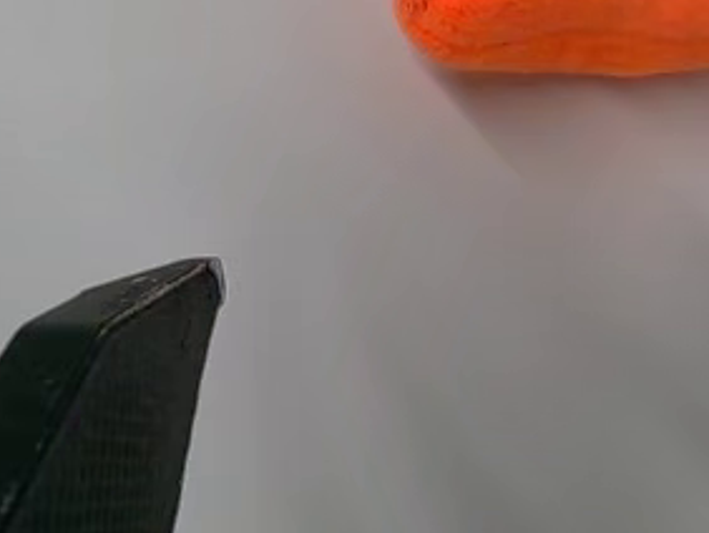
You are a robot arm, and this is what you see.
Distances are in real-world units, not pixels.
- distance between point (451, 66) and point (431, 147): 16 mm
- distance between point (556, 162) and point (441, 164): 22 mm
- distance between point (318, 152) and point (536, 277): 47 mm
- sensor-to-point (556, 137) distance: 188 mm
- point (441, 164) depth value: 188 mm
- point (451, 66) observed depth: 185 mm
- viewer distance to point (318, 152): 188 mm
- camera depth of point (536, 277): 184 mm
